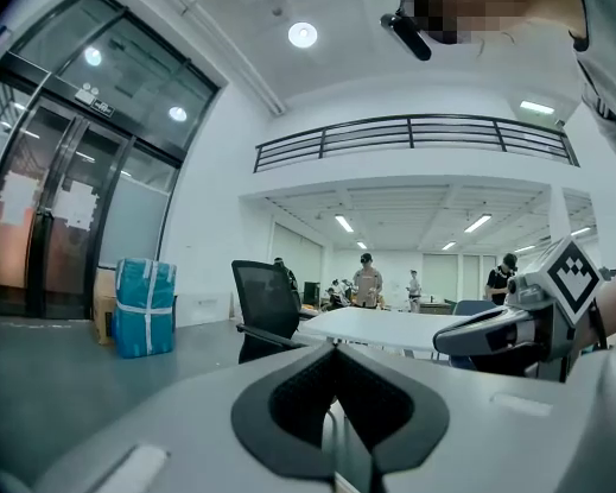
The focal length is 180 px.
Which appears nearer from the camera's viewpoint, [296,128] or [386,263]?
[296,128]

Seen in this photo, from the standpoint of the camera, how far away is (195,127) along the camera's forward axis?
9.173 ft

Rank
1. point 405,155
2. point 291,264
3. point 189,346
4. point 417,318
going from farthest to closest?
point 291,264 > point 405,155 > point 189,346 > point 417,318

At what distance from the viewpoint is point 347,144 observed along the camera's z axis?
2813 millimetres

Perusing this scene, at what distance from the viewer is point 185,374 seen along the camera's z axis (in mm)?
1175

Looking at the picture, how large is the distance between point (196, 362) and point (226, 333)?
3.046 ft

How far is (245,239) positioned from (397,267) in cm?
509.2

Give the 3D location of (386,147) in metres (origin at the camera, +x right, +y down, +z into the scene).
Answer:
(1.192, -1.588, 2.500)

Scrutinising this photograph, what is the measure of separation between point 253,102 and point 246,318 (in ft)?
14.924

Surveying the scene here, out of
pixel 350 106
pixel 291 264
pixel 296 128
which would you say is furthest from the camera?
pixel 291 264

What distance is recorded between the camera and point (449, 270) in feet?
16.602

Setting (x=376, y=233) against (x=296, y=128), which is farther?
(x=376, y=233)

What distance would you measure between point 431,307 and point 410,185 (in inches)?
114.98

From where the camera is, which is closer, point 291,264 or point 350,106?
point 350,106

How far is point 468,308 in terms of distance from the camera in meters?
0.852

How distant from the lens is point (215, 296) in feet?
9.388

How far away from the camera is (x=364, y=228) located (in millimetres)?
5178

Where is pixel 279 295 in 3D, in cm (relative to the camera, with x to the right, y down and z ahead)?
(-19.1, 31.7, 115.9)

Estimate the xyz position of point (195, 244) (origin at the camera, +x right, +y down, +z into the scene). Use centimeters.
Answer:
(-180.8, -5.6, 271.2)

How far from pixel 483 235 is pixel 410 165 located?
4357 millimetres

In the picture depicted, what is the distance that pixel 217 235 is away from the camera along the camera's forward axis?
3084 millimetres

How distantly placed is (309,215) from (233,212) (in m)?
2.121

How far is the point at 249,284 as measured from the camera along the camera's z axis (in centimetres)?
98.2
